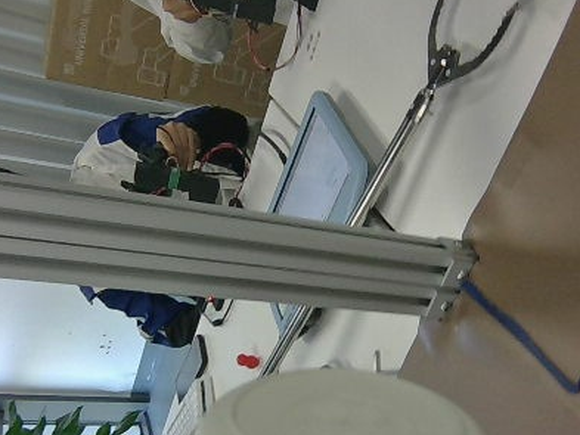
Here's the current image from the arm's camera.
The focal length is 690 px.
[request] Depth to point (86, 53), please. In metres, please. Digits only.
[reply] 2.776
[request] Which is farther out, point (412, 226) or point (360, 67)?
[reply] point (360, 67)
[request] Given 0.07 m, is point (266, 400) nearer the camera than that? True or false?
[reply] False
